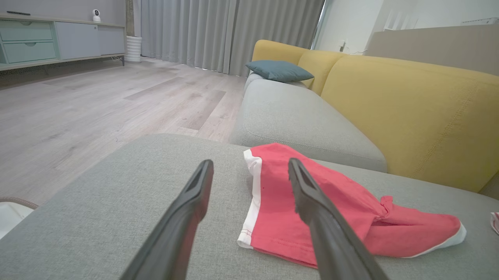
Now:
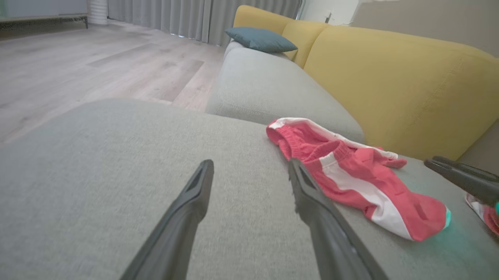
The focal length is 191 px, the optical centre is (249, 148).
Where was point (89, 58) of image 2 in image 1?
[126, 93]
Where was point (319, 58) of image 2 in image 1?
[336, 86]
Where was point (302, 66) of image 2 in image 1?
[319, 93]
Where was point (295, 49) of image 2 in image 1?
[312, 77]
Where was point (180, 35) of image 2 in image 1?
[203, 68]
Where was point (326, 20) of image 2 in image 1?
[341, 49]
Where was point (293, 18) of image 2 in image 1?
[308, 48]
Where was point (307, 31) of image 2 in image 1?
[323, 61]
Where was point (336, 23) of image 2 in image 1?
[350, 51]
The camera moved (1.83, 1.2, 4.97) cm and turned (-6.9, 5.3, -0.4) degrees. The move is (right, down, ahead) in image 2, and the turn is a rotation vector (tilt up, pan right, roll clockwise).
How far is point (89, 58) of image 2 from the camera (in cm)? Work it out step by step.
In image 1: (126, 93)
Lens distortion: too large to triangulate
Depth by eye ≈ 143.1 cm
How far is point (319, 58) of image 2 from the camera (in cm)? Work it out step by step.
In image 1: (336, 86)
Lens distortion: small
Corrected for the turn = (336, 86) rotated by (6.9, -5.3, 0.4) degrees = (319, 63)
Shift in y = 63 - 58 = 5 px, too small to triangulate
Depth by eye ≈ 126.1 cm
